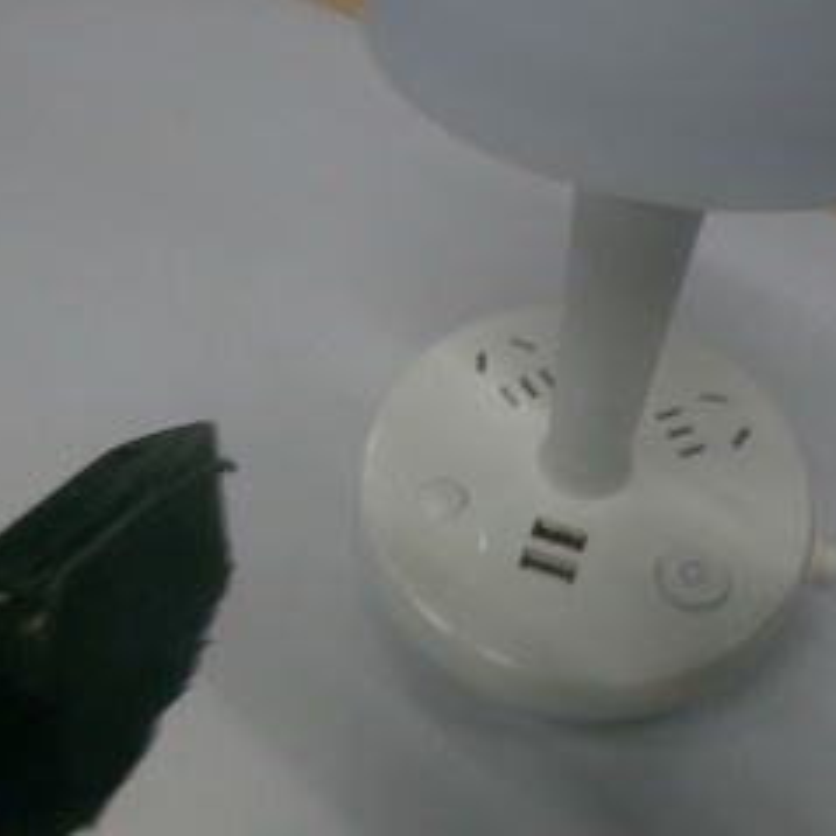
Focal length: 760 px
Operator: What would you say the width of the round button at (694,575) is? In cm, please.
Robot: Probably around 1.6 centimeters.
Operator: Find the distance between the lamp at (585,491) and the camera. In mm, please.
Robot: Approximately 188 millimeters.
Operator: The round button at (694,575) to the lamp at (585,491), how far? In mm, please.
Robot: About 32 millimeters apart.
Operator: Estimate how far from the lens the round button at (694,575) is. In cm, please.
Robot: Approximately 17.7 centimeters.
